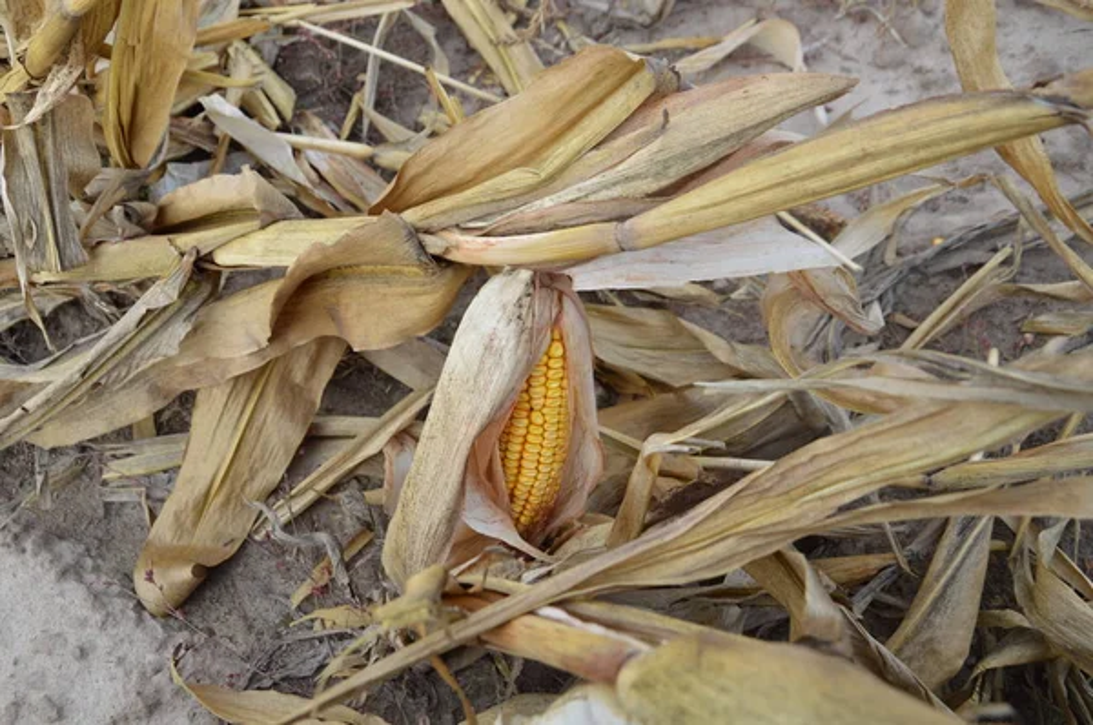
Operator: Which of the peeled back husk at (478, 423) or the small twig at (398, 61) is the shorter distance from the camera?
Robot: peeled back husk
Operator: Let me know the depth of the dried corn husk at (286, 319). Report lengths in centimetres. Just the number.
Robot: 103.3
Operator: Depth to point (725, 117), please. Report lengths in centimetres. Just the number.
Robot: 92.5
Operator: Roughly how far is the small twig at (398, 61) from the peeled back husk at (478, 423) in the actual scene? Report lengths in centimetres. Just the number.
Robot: 43.8
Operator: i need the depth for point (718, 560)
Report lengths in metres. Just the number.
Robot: 0.844
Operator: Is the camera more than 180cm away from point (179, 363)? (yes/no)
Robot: No
